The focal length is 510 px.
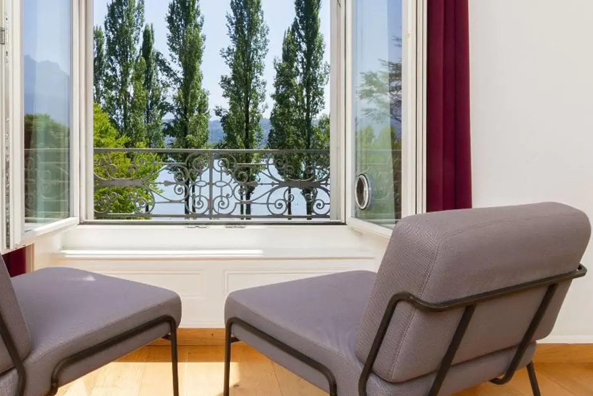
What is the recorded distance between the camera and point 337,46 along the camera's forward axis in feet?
9.16

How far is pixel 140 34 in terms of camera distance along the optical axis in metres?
5.48

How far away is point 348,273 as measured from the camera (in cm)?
183

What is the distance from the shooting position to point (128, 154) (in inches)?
163

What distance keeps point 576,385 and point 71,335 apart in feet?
6.50

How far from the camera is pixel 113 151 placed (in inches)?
160

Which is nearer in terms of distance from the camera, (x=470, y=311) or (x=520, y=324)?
(x=470, y=311)

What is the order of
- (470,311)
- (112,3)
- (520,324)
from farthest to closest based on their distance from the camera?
1. (112,3)
2. (520,324)
3. (470,311)

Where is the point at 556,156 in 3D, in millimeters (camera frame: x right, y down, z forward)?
(1077, -174, 2478)

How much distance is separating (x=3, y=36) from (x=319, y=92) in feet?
15.0

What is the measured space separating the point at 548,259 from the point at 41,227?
5.68 ft

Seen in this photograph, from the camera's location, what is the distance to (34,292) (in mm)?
1421

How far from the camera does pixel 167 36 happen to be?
18.4ft

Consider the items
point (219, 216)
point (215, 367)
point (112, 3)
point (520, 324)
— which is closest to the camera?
point (520, 324)

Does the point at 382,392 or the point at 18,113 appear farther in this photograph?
the point at 18,113

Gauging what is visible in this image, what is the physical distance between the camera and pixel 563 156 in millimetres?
2481

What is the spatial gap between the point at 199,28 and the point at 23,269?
4.29 metres

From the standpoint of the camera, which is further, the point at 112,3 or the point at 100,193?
the point at 112,3

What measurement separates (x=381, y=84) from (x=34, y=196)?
1.55m

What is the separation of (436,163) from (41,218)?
1.61 meters

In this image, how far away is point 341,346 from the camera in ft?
4.02

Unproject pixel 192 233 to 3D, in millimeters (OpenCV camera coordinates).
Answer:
(-551, 184, 2615)

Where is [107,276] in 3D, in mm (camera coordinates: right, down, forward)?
(-631, 262, 1608)
